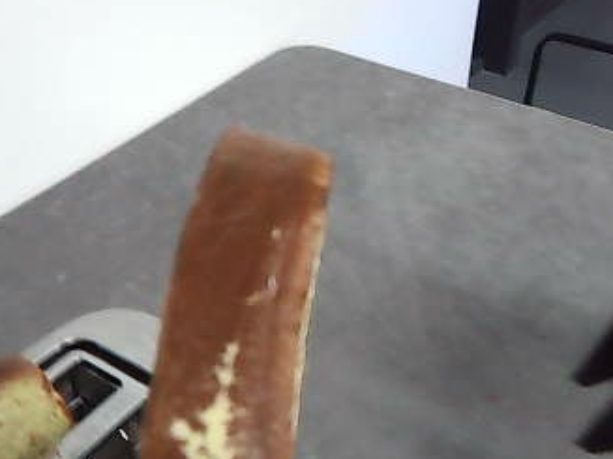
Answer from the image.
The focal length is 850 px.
- Point to any bread.
- <239, 353>
- Of the surface at <79, 268> and the surface at <197, 88>, which sits deeper in the scene?
- The surface at <197, 88>.
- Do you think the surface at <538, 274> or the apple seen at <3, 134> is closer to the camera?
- Can't see any apple.
